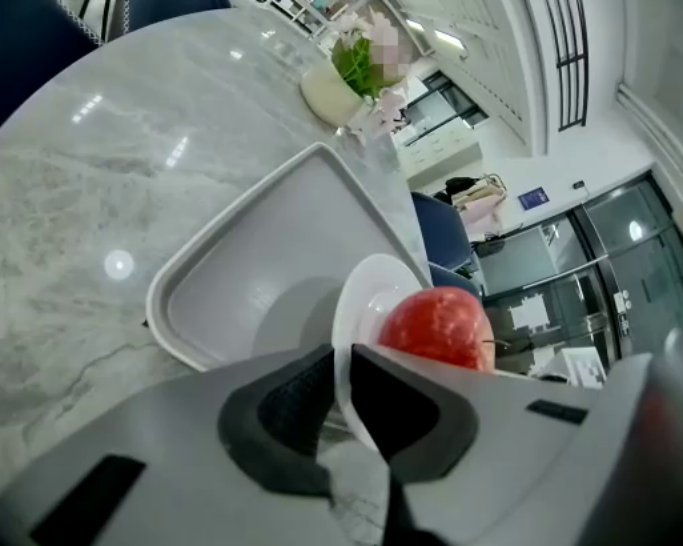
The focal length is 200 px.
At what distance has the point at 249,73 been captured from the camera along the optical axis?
179mm

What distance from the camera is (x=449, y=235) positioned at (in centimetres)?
77.3

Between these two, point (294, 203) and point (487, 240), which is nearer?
point (294, 203)

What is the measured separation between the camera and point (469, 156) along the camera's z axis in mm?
2965

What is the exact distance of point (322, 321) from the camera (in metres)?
0.169

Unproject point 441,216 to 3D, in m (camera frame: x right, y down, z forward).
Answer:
(0.439, -0.242, 0.803)

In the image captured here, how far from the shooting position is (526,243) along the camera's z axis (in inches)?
102.59

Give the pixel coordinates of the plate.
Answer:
[362, 310]

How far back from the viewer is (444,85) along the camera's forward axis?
3.848 metres

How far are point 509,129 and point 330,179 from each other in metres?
4.797

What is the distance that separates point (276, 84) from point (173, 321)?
0.329 metres

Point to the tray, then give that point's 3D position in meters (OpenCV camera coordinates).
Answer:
[249,271], at (-0.064, -0.001, 0.132)

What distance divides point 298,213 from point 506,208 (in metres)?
3.643

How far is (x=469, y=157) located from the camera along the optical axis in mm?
2990

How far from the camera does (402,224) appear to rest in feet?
1.318

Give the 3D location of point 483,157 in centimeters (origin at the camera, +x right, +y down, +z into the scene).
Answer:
(271.3, -211.4, 294.6)

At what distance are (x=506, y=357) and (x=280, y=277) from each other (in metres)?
3.756

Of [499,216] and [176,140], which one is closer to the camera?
[176,140]

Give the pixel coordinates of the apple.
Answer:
(437, 328)

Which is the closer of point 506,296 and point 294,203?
point 294,203
